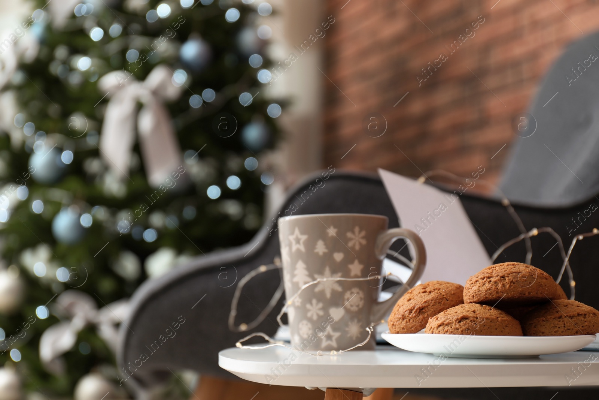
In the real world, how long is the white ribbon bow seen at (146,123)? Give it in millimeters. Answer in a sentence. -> The object referred to as the white ribbon bow seen at (146,123) is roughly 209 millimeters long.
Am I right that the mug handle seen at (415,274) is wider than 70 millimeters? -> nope
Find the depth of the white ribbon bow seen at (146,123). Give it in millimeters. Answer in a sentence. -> The white ribbon bow seen at (146,123) sits 1529 millimeters from the camera.
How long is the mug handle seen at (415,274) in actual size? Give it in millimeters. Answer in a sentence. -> The estimate for the length of the mug handle seen at (415,274) is 70 millimeters.
